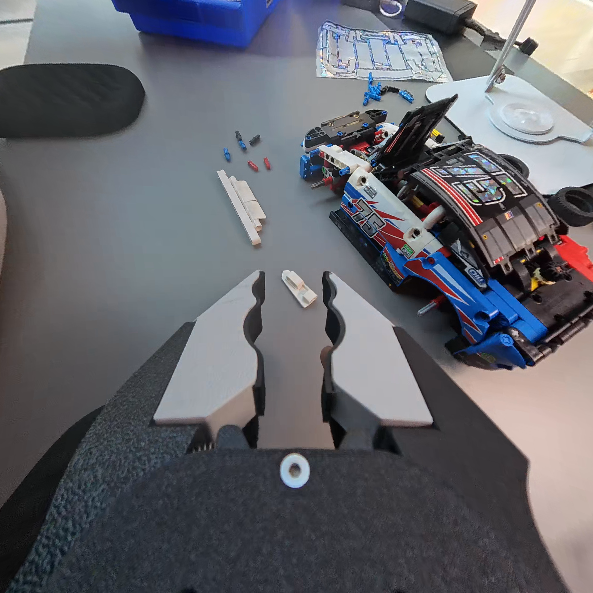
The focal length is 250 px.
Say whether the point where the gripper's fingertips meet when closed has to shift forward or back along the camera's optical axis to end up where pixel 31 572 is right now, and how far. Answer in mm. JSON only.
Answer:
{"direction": "back", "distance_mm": 111}

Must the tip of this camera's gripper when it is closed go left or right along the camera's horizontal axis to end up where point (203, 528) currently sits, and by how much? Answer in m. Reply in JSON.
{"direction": "left", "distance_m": 0.016}

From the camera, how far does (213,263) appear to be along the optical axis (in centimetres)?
22.0

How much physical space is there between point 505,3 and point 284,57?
12.204 feet

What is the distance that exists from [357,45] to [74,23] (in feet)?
1.529

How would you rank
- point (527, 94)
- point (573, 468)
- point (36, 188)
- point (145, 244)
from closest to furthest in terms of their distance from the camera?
point (573, 468), point (145, 244), point (36, 188), point (527, 94)

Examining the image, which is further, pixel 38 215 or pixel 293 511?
pixel 38 215

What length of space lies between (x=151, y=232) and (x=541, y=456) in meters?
0.345

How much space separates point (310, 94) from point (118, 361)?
39.2 centimetres

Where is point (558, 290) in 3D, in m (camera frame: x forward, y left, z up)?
(0.162, -0.171, 0.004)

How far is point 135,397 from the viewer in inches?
2.65

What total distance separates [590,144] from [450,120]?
167 mm

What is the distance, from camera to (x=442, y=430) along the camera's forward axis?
6.0 centimetres

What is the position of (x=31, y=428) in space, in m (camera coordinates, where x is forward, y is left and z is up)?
(0.161, 0.171, -0.085)

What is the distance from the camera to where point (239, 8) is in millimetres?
341

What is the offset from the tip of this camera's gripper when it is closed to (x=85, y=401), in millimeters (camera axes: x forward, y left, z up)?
(16, 143, -86)

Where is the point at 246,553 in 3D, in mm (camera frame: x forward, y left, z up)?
(40, 8, -41)

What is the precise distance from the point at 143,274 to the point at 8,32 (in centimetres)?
316.2

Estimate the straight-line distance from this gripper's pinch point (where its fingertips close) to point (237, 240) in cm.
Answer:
10.3

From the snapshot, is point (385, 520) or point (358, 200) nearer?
point (385, 520)

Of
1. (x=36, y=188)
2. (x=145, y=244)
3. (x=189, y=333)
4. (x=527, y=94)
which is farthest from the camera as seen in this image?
(x=527, y=94)

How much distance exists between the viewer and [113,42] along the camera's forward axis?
15.25 inches

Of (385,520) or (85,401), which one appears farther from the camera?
(85,401)

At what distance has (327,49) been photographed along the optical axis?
1.287 feet

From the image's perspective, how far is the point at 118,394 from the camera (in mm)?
68

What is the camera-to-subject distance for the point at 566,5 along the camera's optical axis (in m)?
2.402

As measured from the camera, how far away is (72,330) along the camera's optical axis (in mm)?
190
